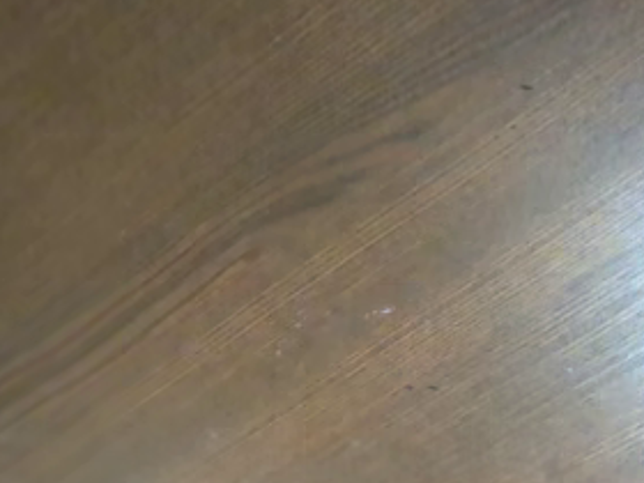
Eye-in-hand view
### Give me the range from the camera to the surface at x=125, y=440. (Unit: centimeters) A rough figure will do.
37 cm

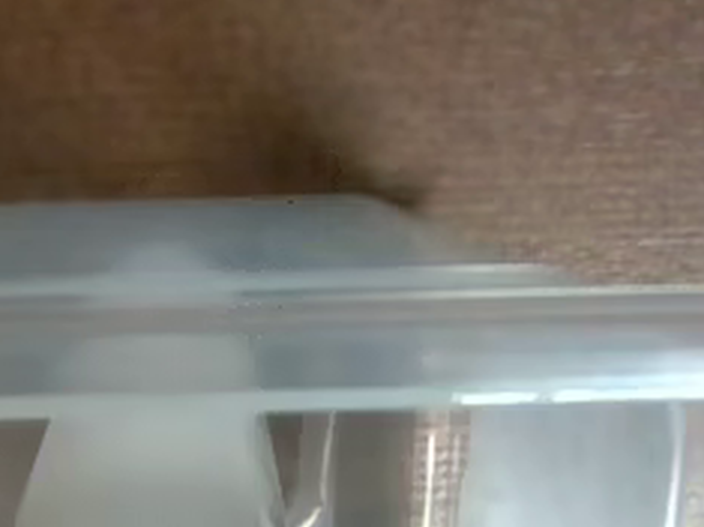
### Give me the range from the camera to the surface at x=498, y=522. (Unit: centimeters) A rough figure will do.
19 cm

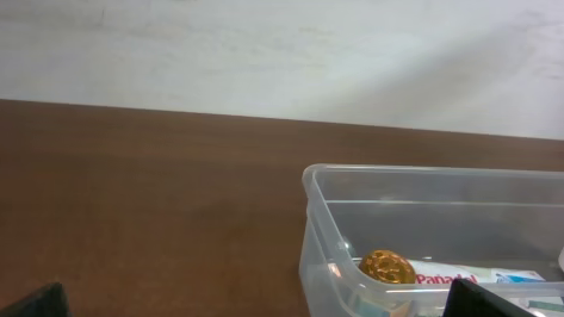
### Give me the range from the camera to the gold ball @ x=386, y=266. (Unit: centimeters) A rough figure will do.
29 cm

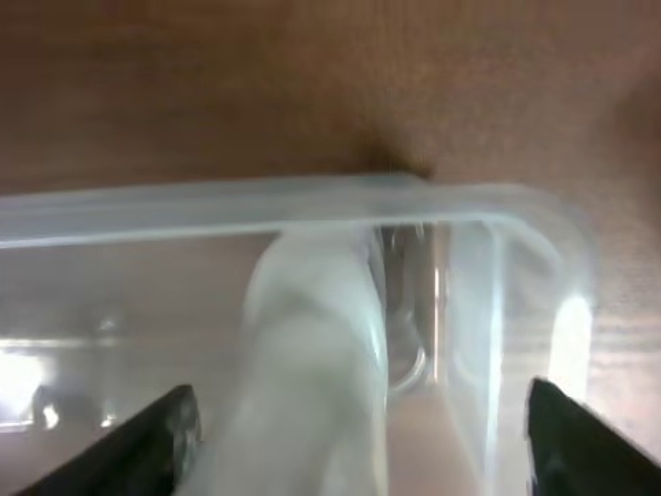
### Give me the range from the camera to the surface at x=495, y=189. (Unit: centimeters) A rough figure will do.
19 cm

